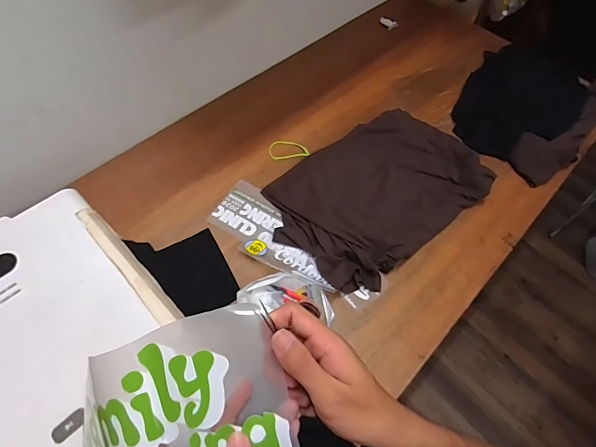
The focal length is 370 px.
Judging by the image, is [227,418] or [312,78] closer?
[227,418]

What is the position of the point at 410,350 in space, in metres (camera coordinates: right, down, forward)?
(0.240, 0.269, 0.777)

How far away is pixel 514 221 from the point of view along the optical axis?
0.944 m

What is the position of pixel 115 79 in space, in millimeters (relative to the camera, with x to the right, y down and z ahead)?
(-461, -364, 925)

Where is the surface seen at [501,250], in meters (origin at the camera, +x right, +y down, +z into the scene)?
(0.505, 0.068, 0.907)

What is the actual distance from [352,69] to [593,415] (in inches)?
65.22

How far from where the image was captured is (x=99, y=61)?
89.1 centimetres

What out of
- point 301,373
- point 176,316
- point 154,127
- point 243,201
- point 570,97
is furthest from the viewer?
point 570,97

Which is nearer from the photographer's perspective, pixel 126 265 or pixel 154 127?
pixel 126 265

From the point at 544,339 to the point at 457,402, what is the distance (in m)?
0.506

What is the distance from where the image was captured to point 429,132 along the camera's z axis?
3.405 feet

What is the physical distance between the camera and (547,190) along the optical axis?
99.8cm

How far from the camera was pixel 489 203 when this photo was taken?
3.095 ft

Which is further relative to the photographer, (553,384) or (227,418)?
(553,384)

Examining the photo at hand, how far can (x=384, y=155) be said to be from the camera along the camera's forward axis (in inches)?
39.56

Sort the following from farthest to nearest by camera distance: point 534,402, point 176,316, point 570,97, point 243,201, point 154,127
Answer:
point 534,402 > point 570,97 > point 154,127 > point 243,201 > point 176,316

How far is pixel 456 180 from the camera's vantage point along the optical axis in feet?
3.152

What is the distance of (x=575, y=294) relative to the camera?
5.682 feet

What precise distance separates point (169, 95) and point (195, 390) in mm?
942

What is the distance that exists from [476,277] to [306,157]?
0.525 meters

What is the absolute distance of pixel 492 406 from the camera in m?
1.486

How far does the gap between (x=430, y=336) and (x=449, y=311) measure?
8.2 centimetres

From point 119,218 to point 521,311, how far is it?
1686mm
